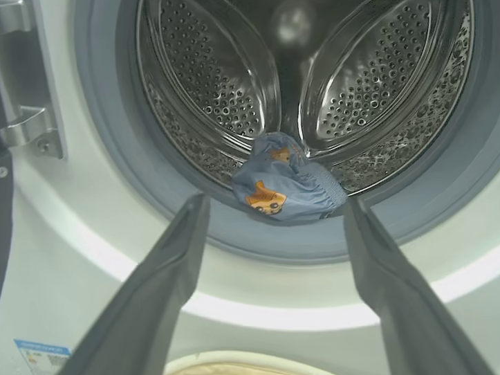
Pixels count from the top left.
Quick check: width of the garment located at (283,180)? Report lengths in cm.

About 11.4 centimetres

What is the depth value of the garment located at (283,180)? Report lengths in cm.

About 37.0 centimetres

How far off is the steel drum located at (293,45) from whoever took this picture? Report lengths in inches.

About 23.0 inches

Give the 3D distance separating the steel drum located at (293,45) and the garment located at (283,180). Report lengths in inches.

About 12.1 inches

